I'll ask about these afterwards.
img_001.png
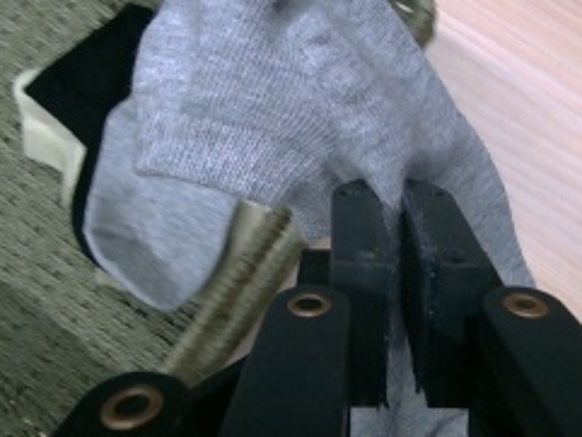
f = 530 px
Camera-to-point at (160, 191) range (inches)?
10.5 inches
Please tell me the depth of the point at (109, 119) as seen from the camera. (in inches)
10.5 inches
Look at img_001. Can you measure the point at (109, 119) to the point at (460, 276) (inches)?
9.2 inches
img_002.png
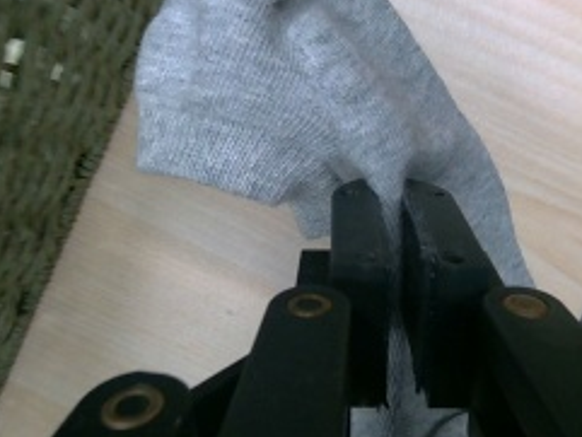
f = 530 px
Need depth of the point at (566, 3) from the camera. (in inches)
7.1 inches
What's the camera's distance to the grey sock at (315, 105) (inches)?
3.4 inches
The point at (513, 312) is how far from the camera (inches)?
2.5 inches
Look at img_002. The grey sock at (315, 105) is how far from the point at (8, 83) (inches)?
3.7 inches
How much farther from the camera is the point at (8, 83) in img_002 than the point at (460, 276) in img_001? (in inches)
2.7 inches
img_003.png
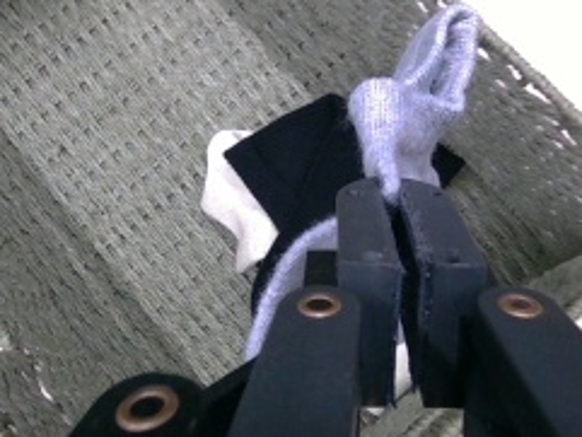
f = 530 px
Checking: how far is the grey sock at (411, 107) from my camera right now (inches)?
5.3 inches
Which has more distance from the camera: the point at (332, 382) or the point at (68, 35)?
The point at (68, 35)
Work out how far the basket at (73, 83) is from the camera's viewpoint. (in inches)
14.1 inches
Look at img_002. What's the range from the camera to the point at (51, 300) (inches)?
8.5 inches
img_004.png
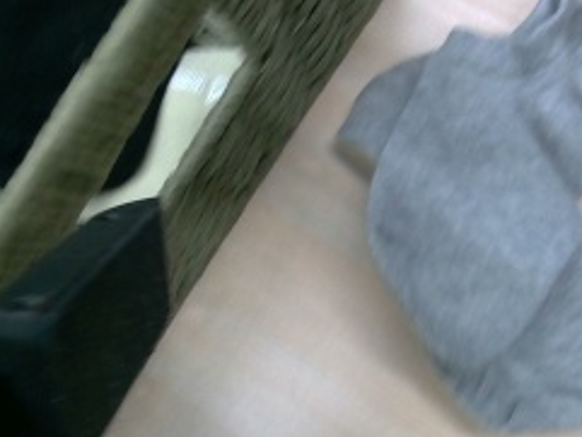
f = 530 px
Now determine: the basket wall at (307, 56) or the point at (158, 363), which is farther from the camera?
The point at (158, 363)
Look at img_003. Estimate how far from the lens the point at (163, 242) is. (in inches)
13.1 inches
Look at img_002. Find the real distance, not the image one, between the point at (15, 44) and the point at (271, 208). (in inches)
3.9 inches
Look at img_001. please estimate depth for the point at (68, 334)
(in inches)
12.1 inches
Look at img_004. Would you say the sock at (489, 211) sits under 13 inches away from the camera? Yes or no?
Yes
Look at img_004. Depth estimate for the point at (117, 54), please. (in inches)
4.1 inches
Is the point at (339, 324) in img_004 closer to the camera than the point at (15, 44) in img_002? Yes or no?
No
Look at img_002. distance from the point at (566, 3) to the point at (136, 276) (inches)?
7.6 inches
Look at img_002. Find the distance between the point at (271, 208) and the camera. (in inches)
7.9 inches
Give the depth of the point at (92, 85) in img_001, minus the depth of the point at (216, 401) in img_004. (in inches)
3.3 inches
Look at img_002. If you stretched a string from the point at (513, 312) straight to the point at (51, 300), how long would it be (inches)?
7.7 inches
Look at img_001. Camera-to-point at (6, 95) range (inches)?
13.1 inches
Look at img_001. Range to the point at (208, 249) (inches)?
10.3 inches
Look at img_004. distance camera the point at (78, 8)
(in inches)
8.2 inches
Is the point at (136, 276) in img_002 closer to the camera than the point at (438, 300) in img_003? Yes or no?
No
